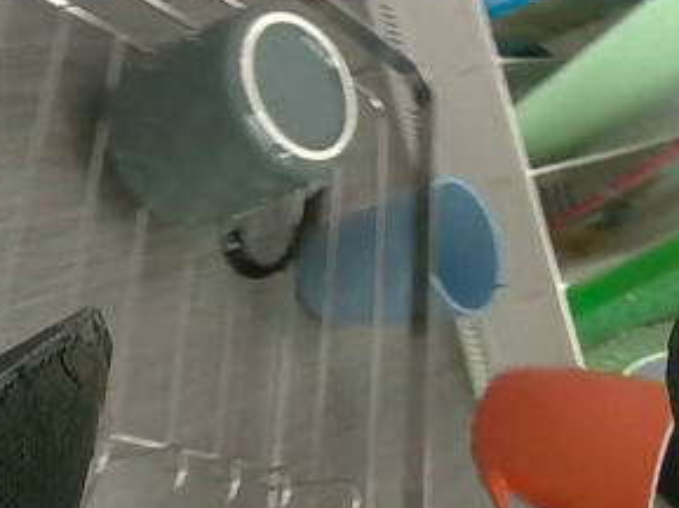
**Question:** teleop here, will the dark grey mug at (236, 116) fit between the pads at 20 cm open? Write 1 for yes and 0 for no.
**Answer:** 1

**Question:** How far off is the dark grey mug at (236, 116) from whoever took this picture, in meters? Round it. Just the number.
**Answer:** 0.38

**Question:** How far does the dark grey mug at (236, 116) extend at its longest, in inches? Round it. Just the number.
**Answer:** 5

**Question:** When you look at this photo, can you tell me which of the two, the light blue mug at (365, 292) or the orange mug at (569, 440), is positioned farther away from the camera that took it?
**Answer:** light blue mug

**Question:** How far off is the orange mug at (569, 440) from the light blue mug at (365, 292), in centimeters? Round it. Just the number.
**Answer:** 14

